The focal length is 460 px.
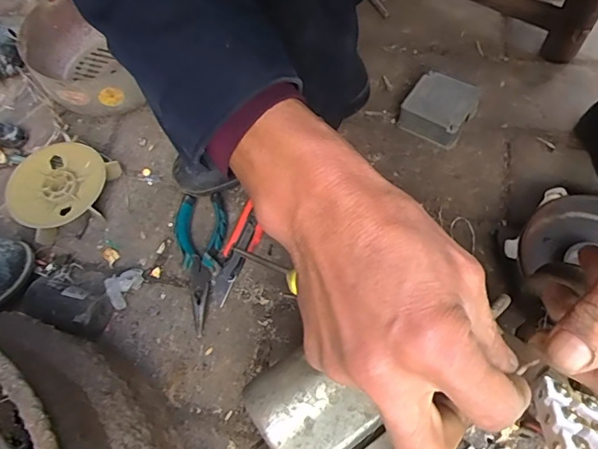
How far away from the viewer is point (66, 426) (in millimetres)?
310

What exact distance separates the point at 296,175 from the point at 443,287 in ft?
0.265

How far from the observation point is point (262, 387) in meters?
0.265

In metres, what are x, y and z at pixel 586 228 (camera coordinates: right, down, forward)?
(0.305, 0.004, 0.482)

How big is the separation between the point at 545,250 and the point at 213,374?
36.1 cm

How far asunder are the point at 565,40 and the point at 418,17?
0.197m

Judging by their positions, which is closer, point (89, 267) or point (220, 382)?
point (220, 382)

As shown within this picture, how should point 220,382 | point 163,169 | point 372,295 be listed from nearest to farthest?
point 372,295, point 220,382, point 163,169

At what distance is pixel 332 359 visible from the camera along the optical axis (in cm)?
20.5

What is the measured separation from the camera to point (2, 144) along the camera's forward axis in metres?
0.620

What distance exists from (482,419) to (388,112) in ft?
1.499

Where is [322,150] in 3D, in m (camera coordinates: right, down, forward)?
(0.011, -0.034, 0.209)

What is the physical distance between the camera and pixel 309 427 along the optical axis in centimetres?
25.6

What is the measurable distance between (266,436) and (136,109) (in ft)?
1.614

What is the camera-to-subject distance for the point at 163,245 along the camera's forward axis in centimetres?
53.0

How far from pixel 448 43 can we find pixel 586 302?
0.521 m

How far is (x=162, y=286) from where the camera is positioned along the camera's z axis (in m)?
0.505

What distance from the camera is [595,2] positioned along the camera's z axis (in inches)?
20.48

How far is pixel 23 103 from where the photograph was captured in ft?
2.149

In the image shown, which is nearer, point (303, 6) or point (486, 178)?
point (303, 6)

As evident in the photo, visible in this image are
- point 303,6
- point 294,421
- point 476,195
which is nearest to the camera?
point 294,421

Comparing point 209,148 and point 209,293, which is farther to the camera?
point 209,293

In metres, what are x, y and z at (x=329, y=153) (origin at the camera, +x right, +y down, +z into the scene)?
(0.014, -0.032, 0.209)
